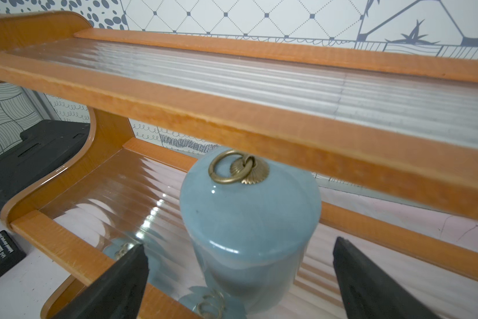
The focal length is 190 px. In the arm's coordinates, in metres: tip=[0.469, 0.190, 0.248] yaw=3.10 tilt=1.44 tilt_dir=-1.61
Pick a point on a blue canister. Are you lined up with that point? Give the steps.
Blue canister: at (252, 222)
Spot straight below the gripper: (240, 253)
Offset right in the image ≈ 0.005 m
Offset up in the image ≈ 0.004 m
Image right, in the arm's axes = (cos(yaw), sin(yaw)) = (cos(3.10), sin(3.10)) = (-0.999, 0.042)
Image up, in the arm's axes = (-sin(yaw), cos(yaw)) = (-0.042, -0.999)
Move = offset right × image right + offset up × image up = 0.005 × (-0.999, 0.042) + 0.004 × (-0.042, -0.999) = (-0.005, -0.004) m
Goal = tip + move = (0.469, 0.190) + (-0.005, -0.004) = (0.464, 0.186) m
Length of the move = √((-0.005)² + (-0.004)²) = 0.006 m
Lined up (within 0.02 m)? 0.006 < 0.02, so yes
